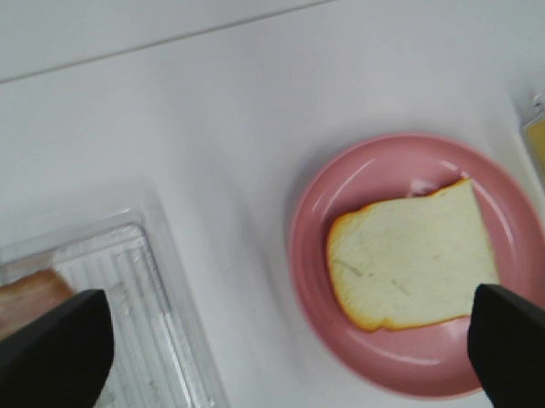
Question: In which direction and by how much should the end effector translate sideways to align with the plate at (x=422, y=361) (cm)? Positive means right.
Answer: 10.7

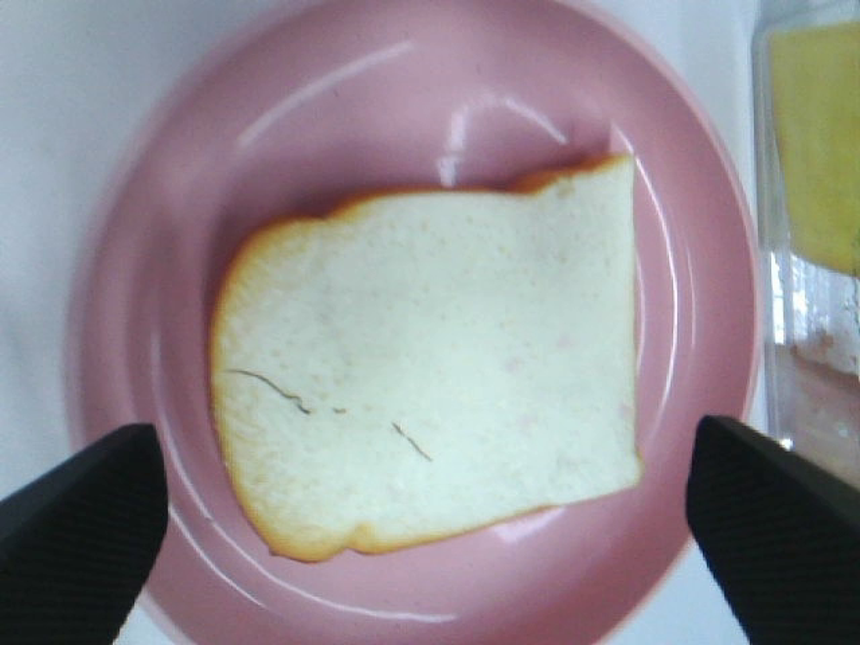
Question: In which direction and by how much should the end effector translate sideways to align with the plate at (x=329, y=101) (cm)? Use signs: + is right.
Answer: -2.5

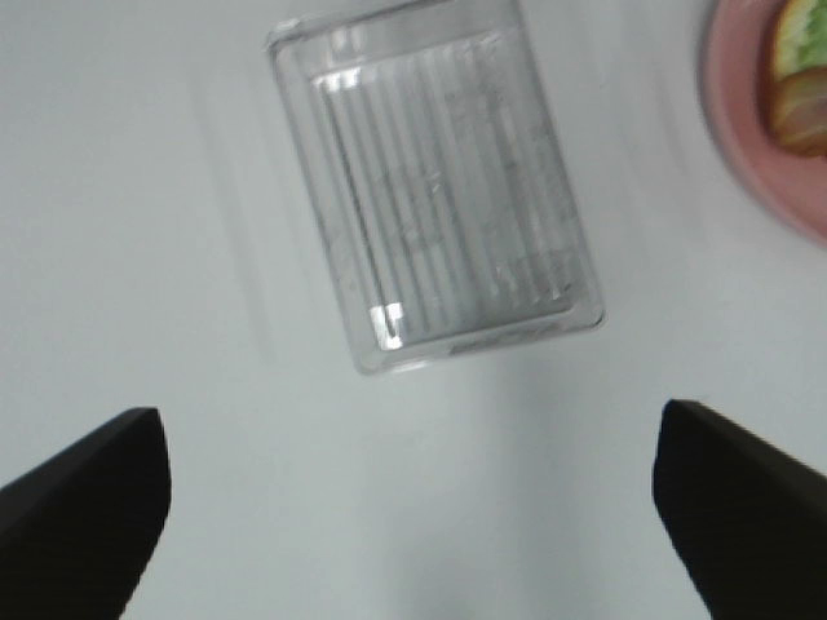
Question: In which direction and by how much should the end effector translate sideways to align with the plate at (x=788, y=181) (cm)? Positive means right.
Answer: 20.7

